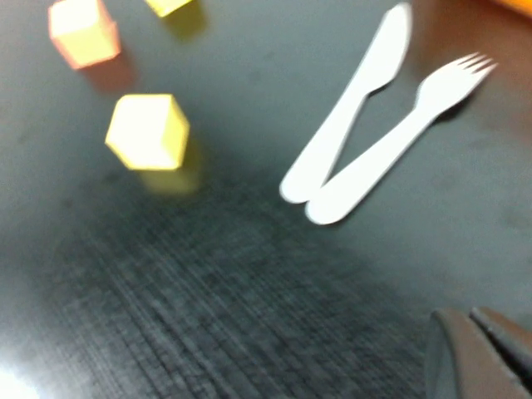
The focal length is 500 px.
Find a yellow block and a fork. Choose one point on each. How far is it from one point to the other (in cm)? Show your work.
Yellow block: at (148, 129), depth ≈ 31.9 cm
Fork: at (453, 82), depth ≈ 33.2 cm
Gap across the image ≈ 19.9 cm
Depth gap = 33.2 - 31.9 = 1.3 cm
Total distance = √(gap across the image² + depth gap²) = √(19.9² + 1.3²) = 19.9 cm
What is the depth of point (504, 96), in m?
0.325
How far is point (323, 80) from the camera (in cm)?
35.7
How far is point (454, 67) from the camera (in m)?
0.340
